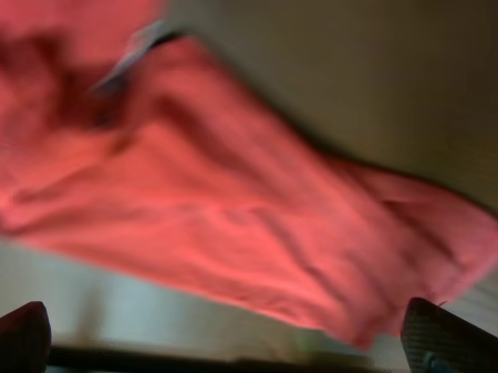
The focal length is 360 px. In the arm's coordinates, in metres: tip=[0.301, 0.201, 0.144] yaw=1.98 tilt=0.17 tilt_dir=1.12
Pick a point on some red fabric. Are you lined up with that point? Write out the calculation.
Red fabric: at (187, 197)
Going straight down, the gripper lands at: (196, 125)
Error right in the image ≈ -0.008 m
Error up in the image ≈ -0.052 m
Image right, in the arm's axes = (cos(yaw), sin(yaw)) = (cos(1.98), sin(1.98)) = (-0.398, 0.917)
Image up, in the arm's axes = (-sin(yaw), cos(yaw)) = (-0.917, -0.398)
Move = error right × image right + error up × image up = -0.008 × (-0.398, 0.917) + (-0.052) × (-0.917, -0.398) = (0.051, 0.013) m
New position = tip + move = (0.301, 0.201) + (0.051, 0.013) = (0.352, 0.214) m
Length of the move = √(0.051² + 0.013²) = 0.053 m
Lined up (within 0.02 m)? 0.053 ≥ 0.02, so no
